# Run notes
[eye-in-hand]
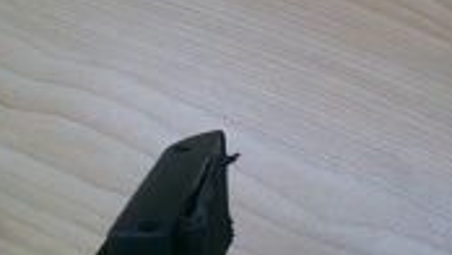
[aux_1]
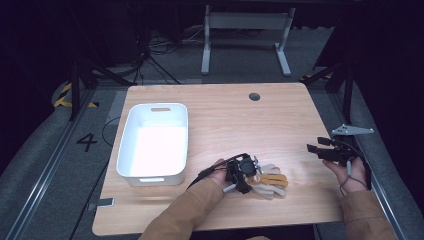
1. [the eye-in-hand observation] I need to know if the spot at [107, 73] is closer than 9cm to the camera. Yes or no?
No
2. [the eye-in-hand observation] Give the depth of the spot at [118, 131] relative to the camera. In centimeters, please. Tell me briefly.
About 21.6cm.
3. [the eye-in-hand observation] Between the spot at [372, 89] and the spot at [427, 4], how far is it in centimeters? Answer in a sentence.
I get 5.0cm.
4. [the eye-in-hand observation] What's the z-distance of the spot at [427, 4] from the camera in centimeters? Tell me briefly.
About 22.6cm from the camera.
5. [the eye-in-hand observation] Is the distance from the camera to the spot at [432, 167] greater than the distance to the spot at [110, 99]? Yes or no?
No
